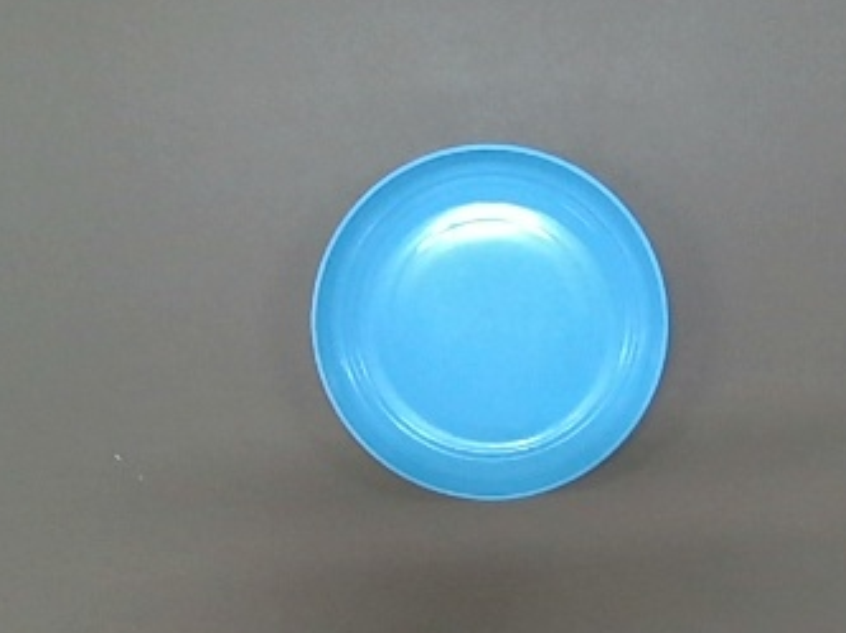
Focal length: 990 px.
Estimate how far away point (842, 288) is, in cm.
56.2
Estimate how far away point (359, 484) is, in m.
0.582
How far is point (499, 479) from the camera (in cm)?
56.1
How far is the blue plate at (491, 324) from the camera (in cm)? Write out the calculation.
Physical size ≈ 19.8 cm
Opposite edges: (311, 322), (669, 322)
Size in pixels = 669 − 311 = 358 px
Depth = focal length × physical size ÷ size in pixels = 990 × 19.8 ÷ 358 = 54.8 cm
